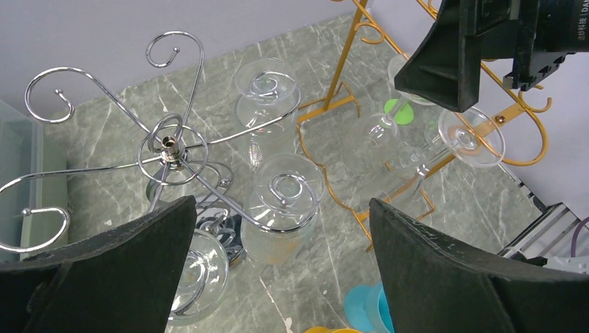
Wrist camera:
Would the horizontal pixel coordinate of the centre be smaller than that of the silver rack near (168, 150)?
No.
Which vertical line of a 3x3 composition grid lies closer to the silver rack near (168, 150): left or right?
Left.
